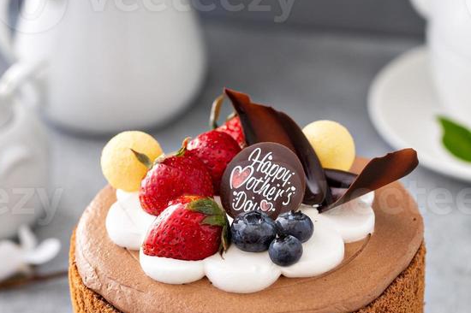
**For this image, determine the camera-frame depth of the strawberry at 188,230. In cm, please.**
66.9

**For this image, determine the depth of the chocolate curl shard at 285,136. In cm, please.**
71.7

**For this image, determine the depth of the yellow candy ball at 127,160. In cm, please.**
71.0

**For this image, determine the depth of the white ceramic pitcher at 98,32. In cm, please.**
98.8

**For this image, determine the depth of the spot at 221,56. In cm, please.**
114.4

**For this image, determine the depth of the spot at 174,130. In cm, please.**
104.4

